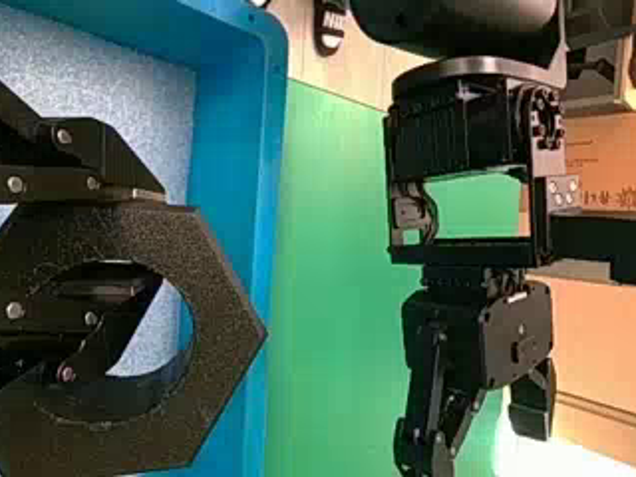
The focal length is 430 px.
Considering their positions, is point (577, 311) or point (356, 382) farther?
point (577, 311)

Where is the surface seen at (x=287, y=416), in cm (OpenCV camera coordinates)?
(-3.4, 19.8, 47.6)

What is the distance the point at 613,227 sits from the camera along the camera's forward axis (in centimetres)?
17.6

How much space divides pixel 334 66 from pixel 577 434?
1.911 m

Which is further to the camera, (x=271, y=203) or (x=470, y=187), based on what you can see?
(x=470, y=187)

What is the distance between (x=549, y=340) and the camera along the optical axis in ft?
0.842

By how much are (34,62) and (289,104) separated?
220mm

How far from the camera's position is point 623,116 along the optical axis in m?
1.957

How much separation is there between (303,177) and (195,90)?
147mm

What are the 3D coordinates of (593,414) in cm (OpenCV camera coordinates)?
(123.9, 79.3, 185.1)

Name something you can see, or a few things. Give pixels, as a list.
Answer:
- black hexagonal nut [217, 322]

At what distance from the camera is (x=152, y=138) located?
33.4 centimetres

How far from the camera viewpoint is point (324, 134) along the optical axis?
0.478 metres

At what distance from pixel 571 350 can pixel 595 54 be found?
1500mm

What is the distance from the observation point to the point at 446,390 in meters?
0.233

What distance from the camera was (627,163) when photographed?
1910mm

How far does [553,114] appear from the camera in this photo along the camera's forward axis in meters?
0.211

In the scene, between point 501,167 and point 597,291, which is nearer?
point 501,167
